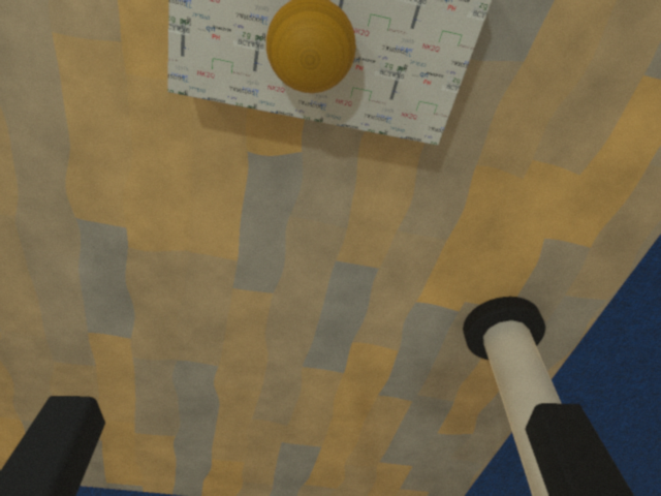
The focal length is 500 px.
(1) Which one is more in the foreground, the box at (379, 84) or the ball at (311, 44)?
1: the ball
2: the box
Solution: 1
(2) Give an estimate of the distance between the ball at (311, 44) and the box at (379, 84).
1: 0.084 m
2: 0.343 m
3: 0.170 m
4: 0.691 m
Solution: 1
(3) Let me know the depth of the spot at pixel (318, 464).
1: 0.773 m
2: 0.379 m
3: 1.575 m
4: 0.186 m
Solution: 1
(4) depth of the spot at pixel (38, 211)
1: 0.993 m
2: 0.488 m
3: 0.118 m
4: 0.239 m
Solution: 2
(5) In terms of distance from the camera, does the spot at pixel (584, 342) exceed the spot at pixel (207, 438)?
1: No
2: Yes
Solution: 2
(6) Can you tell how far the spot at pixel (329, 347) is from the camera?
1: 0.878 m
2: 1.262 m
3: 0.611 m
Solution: 3
